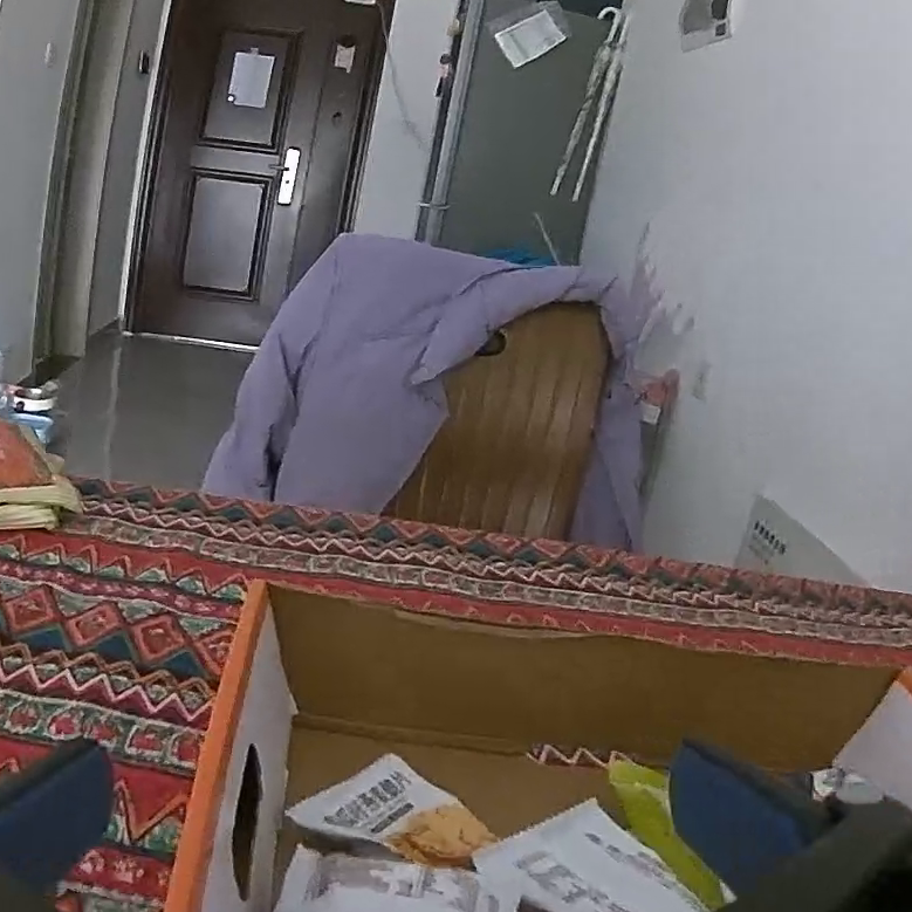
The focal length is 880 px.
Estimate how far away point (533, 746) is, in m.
0.396
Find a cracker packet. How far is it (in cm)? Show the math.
Pixel: (385, 804)
Endpoints: (326, 788), (489, 831)
Size in the image = √((489 − 326)² + (831 − 788)²) = 169 px
Real size ≈ 6.5 cm
Distance from the camera = focal length × real size / size in the image = 880 × 6.5 / 169 = 33.8 cm
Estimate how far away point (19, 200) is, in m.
2.725
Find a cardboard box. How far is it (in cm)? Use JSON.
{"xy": [333, 683], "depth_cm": 38.1}
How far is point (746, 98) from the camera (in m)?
1.742
